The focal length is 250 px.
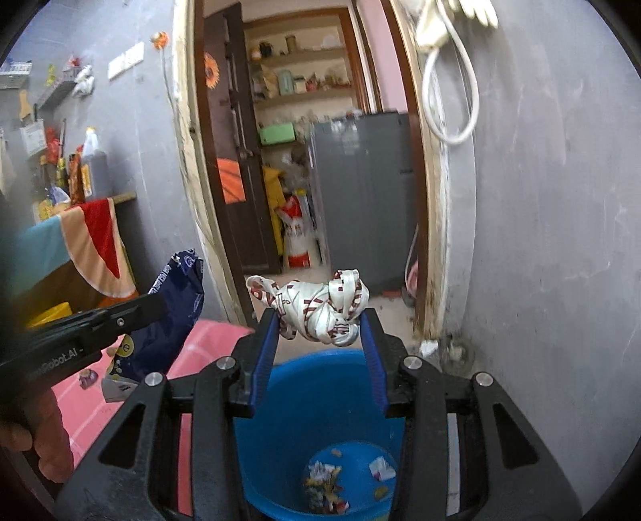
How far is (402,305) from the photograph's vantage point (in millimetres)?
1100

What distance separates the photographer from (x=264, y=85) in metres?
1.540

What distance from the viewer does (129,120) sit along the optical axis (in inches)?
21.08

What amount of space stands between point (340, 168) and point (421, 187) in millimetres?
368

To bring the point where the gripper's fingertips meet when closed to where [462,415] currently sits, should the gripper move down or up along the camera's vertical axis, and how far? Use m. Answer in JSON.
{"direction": "down", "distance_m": 0.019}

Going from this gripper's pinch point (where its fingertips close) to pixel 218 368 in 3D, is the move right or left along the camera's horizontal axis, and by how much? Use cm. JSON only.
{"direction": "left", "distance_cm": 3.2}

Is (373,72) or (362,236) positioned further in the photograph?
(373,72)

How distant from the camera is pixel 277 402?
0.333 m

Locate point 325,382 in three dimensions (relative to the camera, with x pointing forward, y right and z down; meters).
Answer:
(0.366, 0.015, 0.210)

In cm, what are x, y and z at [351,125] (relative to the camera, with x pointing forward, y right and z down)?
(90.6, 14.4, -53.0)

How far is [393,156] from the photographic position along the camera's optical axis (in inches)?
37.71

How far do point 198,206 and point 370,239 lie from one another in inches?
28.72

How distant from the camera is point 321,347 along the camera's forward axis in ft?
3.128

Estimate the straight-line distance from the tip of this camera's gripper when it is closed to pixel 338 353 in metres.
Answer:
0.258

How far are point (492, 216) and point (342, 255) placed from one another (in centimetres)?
67.4

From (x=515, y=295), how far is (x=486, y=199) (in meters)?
0.281

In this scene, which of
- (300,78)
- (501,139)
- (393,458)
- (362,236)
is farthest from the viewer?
(300,78)

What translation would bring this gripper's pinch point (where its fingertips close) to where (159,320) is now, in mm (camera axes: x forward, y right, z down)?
(3, -103, 6)

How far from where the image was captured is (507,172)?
446mm

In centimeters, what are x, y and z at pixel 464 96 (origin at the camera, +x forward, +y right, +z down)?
(50.9, 43.2, -46.2)

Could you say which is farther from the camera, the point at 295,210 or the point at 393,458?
the point at 295,210

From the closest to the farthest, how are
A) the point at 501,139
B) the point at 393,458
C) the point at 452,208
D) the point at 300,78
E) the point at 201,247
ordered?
1. the point at 393,458
2. the point at 501,139
3. the point at 452,208
4. the point at 201,247
5. the point at 300,78

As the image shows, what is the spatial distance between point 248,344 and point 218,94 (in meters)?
1.631

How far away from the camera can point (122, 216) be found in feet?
2.136

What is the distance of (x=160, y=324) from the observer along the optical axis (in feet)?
0.461

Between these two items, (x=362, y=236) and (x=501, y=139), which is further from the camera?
(x=362, y=236)

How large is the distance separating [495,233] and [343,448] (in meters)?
0.663
